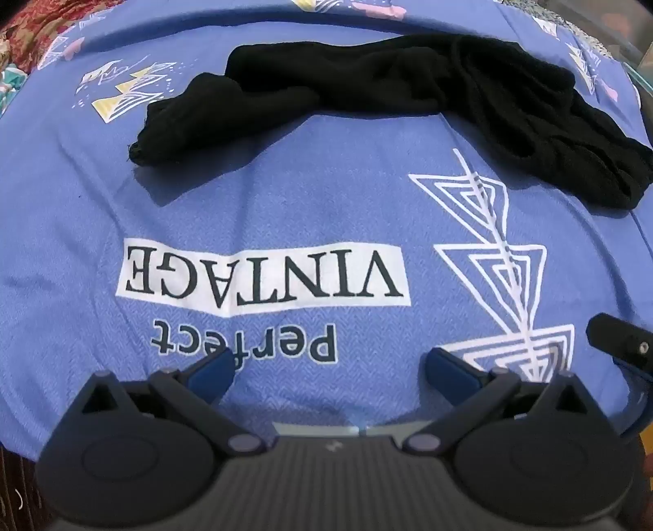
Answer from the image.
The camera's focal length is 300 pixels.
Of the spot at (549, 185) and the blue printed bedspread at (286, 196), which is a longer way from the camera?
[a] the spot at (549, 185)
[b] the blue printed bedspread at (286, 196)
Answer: [a]
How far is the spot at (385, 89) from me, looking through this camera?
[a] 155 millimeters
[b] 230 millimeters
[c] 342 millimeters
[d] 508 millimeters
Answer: [b]
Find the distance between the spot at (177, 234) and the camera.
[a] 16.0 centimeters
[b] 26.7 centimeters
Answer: [a]
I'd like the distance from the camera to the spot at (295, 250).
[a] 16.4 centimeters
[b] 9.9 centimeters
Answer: [a]
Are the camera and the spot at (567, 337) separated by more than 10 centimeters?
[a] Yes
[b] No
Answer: [a]
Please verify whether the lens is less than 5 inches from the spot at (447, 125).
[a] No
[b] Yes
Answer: [a]
